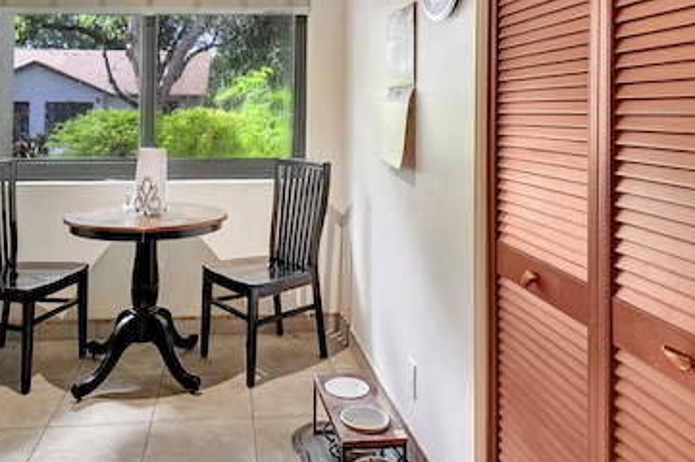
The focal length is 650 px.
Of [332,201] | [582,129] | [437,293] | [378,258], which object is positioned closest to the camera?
[582,129]

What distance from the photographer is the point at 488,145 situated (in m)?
1.67

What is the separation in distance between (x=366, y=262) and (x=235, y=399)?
2.86 feet

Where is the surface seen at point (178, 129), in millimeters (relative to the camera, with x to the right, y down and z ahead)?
(-969, -576, 3576)

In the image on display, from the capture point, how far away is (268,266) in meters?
3.19

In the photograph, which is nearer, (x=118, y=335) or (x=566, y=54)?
(x=566, y=54)

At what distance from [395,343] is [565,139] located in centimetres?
138

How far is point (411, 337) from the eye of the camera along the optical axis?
2335mm

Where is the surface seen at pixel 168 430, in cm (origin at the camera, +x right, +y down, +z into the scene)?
(-70, 77, 246)

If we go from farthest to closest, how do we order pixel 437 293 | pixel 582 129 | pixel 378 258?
1. pixel 378 258
2. pixel 437 293
3. pixel 582 129

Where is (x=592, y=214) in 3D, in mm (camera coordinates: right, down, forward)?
(440, -32, 1231)

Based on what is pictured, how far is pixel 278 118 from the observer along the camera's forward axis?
12.2 ft

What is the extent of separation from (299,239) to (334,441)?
116 centimetres

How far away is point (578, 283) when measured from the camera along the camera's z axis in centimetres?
130

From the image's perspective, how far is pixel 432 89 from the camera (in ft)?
6.75

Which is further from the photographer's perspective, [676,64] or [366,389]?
[366,389]

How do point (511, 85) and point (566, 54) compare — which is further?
point (511, 85)

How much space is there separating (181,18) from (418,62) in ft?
6.19

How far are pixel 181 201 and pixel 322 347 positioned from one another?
1.11 m

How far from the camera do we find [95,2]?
332 cm

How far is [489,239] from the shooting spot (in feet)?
5.52

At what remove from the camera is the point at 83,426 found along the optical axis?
96.6 inches

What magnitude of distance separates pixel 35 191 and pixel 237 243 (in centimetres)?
114
